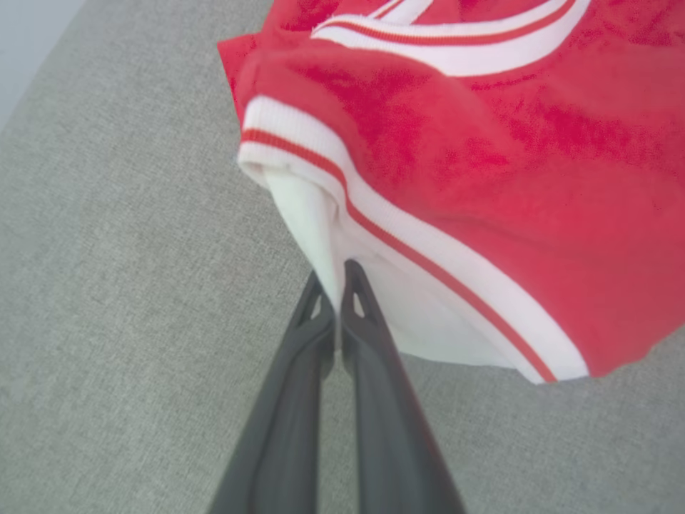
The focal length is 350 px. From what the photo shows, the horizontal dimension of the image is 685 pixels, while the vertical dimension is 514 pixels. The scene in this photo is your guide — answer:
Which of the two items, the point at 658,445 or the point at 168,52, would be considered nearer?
the point at 658,445

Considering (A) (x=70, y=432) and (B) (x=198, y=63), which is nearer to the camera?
(A) (x=70, y=432)

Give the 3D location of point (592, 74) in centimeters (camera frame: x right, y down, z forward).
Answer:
(9.8, -7.1, 12.8)

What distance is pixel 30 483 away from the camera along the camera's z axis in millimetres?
175

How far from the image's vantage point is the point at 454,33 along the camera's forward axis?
0.13 meters

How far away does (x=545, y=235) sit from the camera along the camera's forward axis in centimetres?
11.5

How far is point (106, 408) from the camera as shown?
0.17m

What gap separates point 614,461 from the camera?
5.81 inches

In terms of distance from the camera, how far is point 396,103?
4.58 inches

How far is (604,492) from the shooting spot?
14.6 centimetres

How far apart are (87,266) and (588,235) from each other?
23.6 centimetres

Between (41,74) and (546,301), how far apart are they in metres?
0.34

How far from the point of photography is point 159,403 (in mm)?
170

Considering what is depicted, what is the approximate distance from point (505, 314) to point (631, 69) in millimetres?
110

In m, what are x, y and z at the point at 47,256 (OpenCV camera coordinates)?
(-0.169, 0.000, 0.197)

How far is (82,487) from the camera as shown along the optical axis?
0.17 m

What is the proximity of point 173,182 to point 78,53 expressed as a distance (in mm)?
140

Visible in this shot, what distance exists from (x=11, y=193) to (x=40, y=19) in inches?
11.02

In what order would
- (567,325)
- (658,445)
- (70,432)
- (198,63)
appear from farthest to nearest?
(198,63) > (70,432) > (658,445) > (567,325)

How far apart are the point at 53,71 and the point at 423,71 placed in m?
0.26

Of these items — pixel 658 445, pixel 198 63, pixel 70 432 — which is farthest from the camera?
pixel 198 63

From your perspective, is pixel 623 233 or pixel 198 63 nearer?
pixel 623 233

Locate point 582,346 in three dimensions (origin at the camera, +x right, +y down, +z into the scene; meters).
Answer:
(0.080, 0.030, 0.114)
